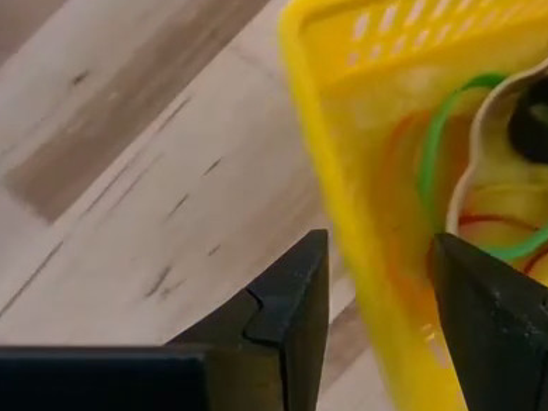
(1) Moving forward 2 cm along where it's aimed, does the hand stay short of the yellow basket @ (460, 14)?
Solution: Yes.
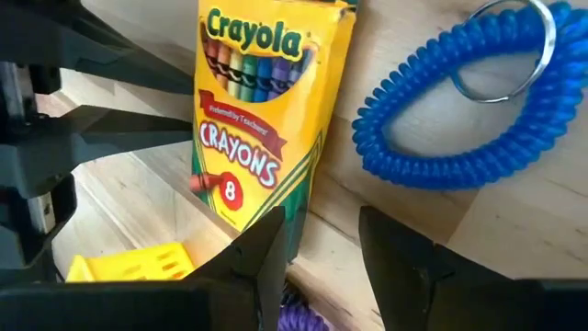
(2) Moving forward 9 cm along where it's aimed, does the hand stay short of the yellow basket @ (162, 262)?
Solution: No.
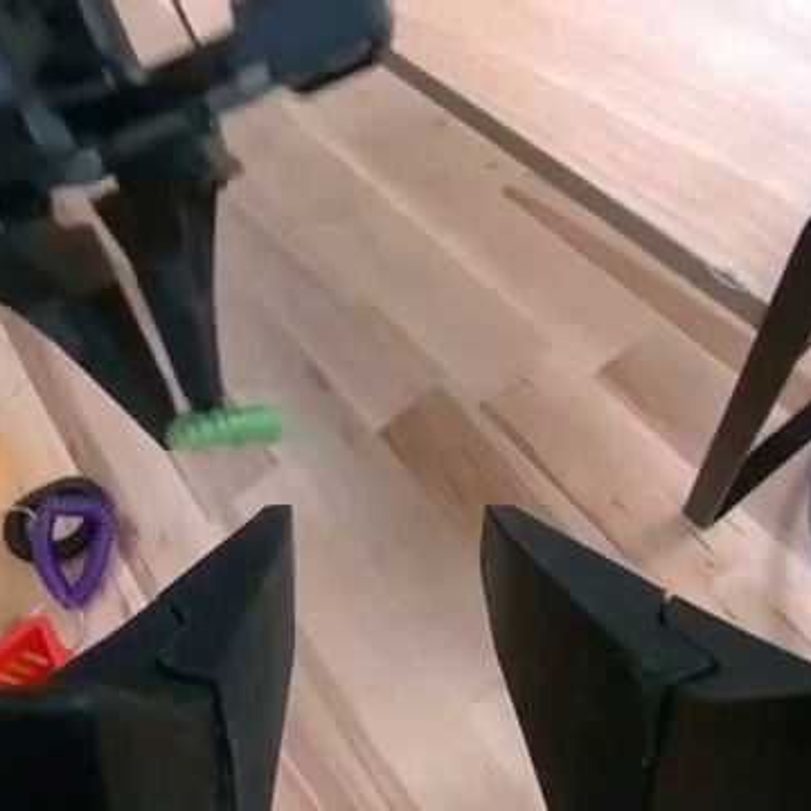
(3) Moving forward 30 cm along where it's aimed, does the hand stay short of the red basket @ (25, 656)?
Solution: No.
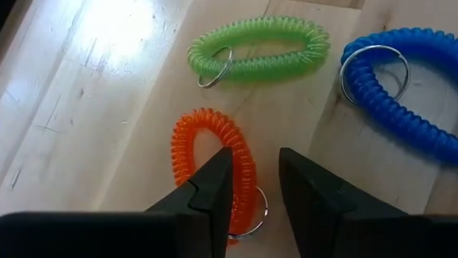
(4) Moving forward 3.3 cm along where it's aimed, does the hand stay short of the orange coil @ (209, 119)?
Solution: No.
